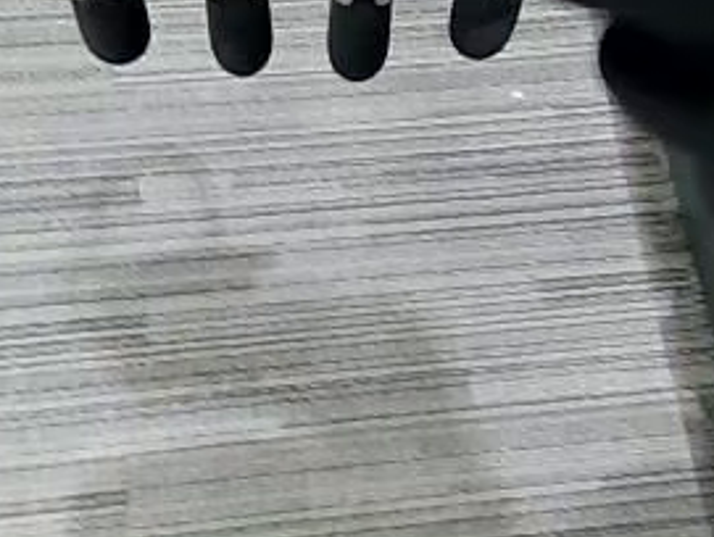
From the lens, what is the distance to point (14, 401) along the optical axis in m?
0.583

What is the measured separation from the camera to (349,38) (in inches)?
7.50

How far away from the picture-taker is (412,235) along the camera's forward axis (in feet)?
2.064

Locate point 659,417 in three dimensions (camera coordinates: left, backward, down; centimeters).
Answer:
(-21.8, -60.1, 10.7)

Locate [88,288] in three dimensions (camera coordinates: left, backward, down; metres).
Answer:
(0.198, -0.607, 0.014)

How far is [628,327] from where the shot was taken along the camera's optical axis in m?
0.618

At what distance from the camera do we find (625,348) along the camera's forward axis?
61.3 centimetres

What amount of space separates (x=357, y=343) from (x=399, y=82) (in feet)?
0.709

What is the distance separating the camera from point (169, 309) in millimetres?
606

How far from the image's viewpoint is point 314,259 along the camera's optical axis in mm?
621

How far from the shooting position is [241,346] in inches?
23.69

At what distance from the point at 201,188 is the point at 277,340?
134 mm

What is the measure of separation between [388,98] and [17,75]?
0.295 metres

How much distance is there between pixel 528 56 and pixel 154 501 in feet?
1.470

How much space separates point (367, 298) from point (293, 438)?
11.5cm

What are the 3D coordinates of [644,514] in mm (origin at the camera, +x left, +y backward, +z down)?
(-199, -581, 171)

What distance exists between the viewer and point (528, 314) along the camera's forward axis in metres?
0.617

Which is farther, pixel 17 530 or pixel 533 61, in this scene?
pixel 533 61

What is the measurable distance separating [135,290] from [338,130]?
7.86 inches
